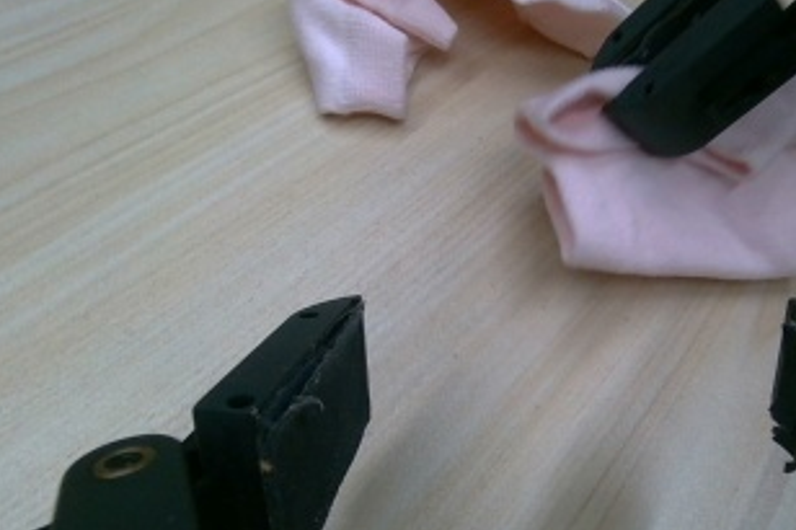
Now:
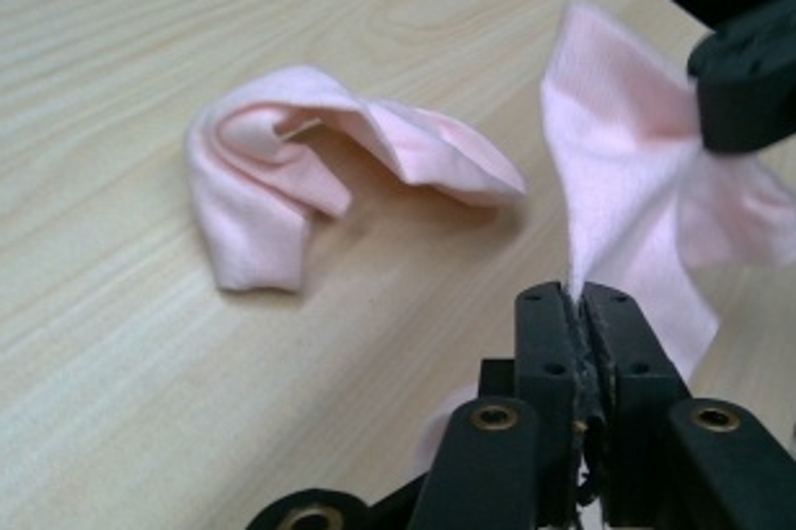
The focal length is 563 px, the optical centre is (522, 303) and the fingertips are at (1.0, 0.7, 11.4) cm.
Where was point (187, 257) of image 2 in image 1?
[289, 88]
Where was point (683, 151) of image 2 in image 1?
out of view
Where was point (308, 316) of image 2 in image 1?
[412, 147]
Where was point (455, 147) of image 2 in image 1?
out of view
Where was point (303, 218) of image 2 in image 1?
[407, 41]
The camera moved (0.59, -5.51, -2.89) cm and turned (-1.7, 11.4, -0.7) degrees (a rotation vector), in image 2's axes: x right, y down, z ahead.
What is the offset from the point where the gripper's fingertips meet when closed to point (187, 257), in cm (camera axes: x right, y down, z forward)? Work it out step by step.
Match in image 1: (289, 88)
Lens distortion: small
Corrected for the turn = (289, 88) rotated by (1.7, -11.4, 0.7) degrees = (143, 39)
Parallax in y = 39 − 257 = -218 px
Pixels from centre = 39 − 303 = -264 px
Depth = (focal length × move down − pixels from centre × move ahead) ÷ parallax = (563 × (-5.51) − (-264) × (-2.89)) ÷ (-218) = (-3102.13 − 762.96) ÷ (-218) = -3865.09 ÷ (-218) = 17.7 cm
Right of the camera = (x − centre x) × depth ÷ focal length = (187 − 522) × 17.7 ÷ 563 = -10.5 cm
Down from the camera = (y − centre y) × depth ÷ focal length = (257 − 303) × 17.7 ÷ 563 = -1.4 cm
From the fingertips = (right, down, depth) − fingertips = (-10.5, -1.4, 17.7) − (1.0, 0.7, 11.4) = (-11.5, -2.1, 6.3) cm
Between the fingers? no
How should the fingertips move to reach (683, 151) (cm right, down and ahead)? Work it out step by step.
Match in image 1: out of view, so can't triangulate
Depth ≈ 12.6 cm
Right of the camera = (x − centre x) × depth ÷ focal length = (683 − 522) × 12.6 ÷ 563 = 3.6 cm
Down from the camera = (y − centre y) × depth ÷ focal length = (151 − 303) × 12.6 ÷ 563 = -3.4 cm
From the fingertips = (right, down, depth) − fingertips = (3.6, -3.4, 12.6) − (1.0, 0.7, 11.4) = (2.6, -4.1, 1.2) cm
Between the fingers? no
